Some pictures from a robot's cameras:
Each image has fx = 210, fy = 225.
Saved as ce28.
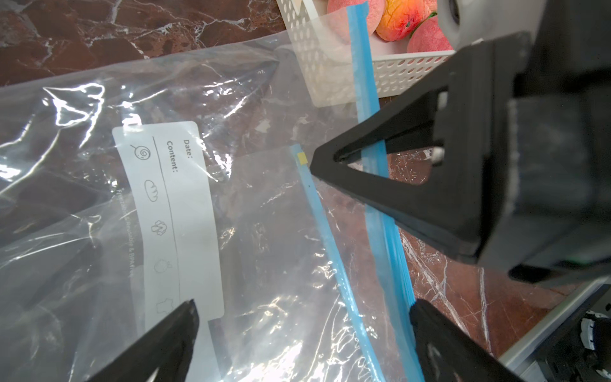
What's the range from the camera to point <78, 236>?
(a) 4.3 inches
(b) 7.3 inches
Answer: (b)
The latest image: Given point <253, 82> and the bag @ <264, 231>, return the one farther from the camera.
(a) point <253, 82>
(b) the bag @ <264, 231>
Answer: (a)
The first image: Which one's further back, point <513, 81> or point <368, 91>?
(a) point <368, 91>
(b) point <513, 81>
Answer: (a)
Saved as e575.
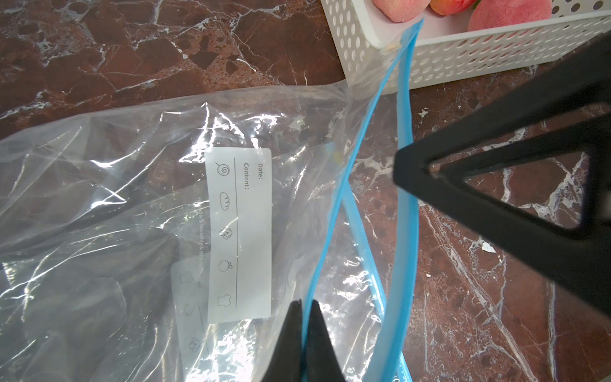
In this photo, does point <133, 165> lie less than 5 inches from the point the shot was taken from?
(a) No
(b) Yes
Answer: (a)
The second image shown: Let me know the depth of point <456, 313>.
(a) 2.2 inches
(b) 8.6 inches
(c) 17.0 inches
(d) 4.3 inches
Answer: (b)
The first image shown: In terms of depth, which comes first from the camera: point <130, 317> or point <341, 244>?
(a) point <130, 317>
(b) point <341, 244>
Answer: (a)
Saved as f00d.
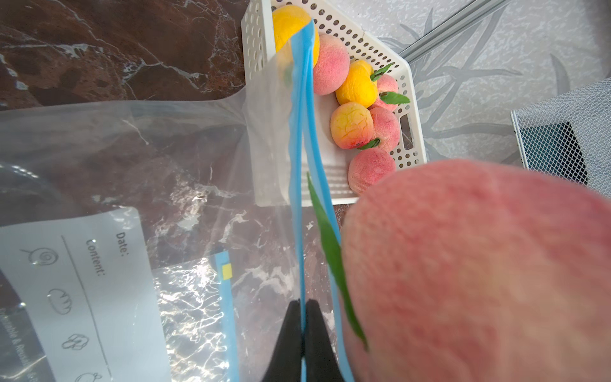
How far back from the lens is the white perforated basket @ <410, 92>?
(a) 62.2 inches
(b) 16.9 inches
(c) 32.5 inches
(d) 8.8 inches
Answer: (b)
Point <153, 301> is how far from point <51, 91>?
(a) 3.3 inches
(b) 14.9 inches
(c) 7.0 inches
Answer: (c)
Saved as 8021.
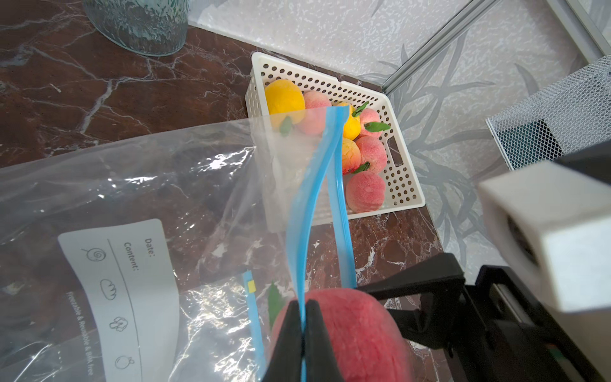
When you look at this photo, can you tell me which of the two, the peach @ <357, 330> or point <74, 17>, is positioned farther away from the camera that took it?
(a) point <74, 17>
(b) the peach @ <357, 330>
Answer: (a)
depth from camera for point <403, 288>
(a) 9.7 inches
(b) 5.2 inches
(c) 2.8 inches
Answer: (b)
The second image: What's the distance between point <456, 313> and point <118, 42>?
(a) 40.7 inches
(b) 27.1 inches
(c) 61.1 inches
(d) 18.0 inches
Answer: (d)
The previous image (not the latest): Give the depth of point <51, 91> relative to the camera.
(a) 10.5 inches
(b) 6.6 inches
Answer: (b)
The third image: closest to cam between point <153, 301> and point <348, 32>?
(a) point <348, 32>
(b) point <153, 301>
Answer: (b)
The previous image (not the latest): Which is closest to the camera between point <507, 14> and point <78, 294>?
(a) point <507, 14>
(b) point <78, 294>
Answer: (b)
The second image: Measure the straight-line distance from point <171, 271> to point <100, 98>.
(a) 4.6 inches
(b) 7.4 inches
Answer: (b)
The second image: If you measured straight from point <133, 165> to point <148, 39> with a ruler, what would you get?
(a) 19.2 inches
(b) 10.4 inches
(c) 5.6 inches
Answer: (c)
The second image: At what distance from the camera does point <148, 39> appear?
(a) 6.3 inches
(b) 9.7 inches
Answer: (b)
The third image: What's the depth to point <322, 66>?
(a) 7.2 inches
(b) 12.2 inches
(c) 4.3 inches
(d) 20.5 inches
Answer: (b)
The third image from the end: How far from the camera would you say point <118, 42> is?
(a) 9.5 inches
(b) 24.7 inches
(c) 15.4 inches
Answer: (a)
